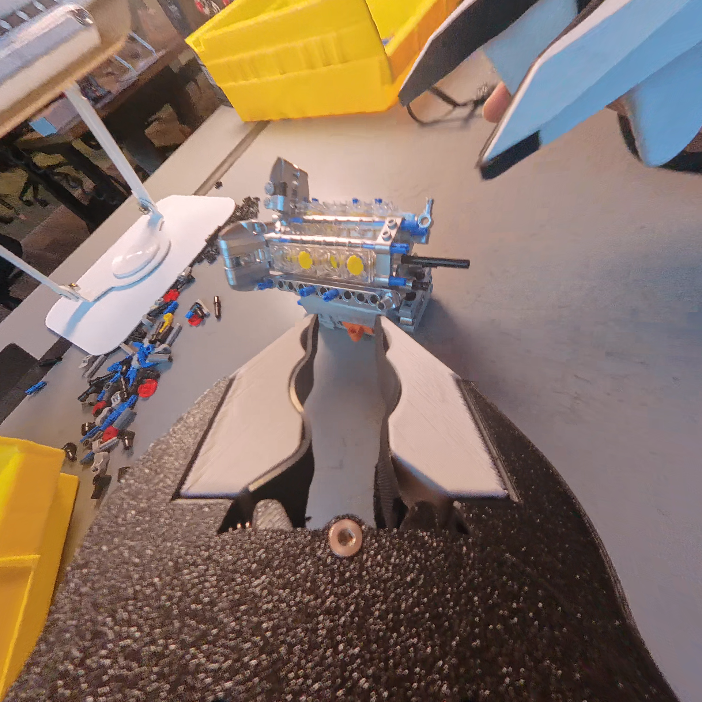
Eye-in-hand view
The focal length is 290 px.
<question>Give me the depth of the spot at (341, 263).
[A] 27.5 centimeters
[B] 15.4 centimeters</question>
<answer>B</answer>
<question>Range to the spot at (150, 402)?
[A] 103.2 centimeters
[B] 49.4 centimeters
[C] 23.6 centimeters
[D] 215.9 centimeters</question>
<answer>C</answer>
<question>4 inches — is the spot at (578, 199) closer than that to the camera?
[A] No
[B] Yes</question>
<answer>A</answer>
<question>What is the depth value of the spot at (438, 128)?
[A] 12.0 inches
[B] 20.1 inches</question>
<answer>A</answer>
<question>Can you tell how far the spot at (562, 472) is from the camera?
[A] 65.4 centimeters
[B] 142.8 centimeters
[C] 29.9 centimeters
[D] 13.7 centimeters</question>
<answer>D</answer>
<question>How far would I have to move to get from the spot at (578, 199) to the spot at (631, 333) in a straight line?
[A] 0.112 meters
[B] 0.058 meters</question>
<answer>A</answer>
